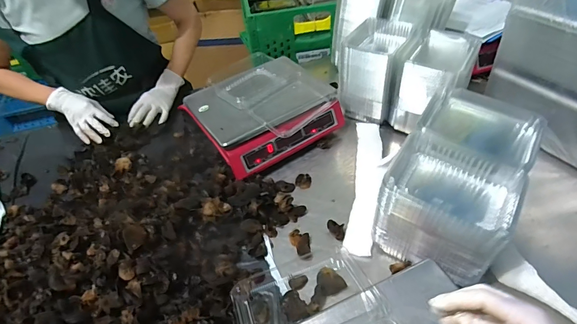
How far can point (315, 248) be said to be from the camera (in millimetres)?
647

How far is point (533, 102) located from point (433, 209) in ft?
1.528

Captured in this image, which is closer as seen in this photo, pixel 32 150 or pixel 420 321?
pixel 420 321

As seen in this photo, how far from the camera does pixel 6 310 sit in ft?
1.711

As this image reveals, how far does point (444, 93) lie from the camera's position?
63.8cm

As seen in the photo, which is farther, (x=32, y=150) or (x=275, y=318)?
(x=32, y=150)

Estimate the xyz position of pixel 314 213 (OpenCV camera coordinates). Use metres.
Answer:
(0.052, 0.102, 0.702)

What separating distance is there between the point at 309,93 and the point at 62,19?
588 millimetres

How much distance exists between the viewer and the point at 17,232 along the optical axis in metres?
0.705

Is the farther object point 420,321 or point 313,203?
point 313,203

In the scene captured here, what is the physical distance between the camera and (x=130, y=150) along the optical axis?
34.45 inches

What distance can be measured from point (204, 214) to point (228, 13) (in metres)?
1.626

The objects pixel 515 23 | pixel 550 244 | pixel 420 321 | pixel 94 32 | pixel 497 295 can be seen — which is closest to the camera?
pixel 497 295

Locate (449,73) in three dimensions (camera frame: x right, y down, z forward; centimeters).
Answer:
(32.5, -17.9, 71.3)

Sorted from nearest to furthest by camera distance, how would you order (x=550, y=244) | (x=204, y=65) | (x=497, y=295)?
(x=497, y=295), (x=550, y=244), (x=204, y=65)

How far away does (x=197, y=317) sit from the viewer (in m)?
0.544

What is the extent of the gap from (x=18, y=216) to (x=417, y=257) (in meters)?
0.794

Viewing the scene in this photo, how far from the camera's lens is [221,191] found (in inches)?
27.91

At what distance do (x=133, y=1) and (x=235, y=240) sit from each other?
643 mm

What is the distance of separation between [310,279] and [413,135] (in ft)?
0.957

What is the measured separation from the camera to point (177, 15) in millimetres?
989

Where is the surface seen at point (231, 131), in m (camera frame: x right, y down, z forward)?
(-0.118, -0.064, 0.740)

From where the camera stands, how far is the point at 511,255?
0.578 metres
